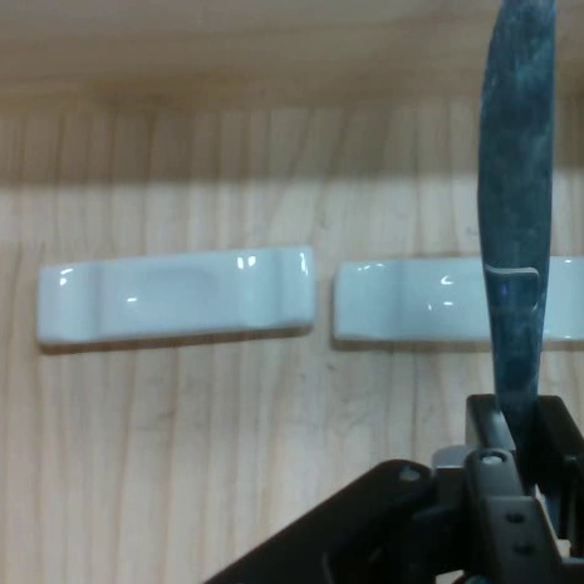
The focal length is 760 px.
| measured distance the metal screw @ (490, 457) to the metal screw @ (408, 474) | 17 mm |
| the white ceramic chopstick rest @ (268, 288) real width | 34 mm |
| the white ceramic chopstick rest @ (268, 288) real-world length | 113 mm |
